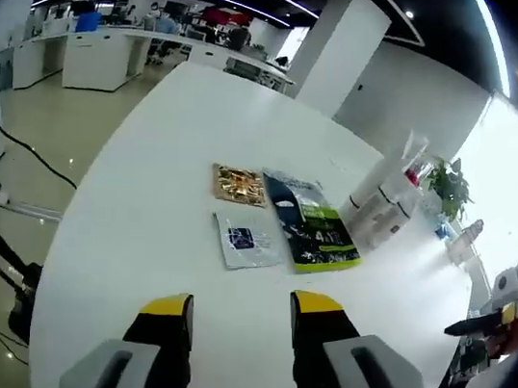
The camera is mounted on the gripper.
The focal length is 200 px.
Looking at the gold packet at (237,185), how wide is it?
6.2 centimeters
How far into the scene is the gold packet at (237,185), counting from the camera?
23.9 centimeters
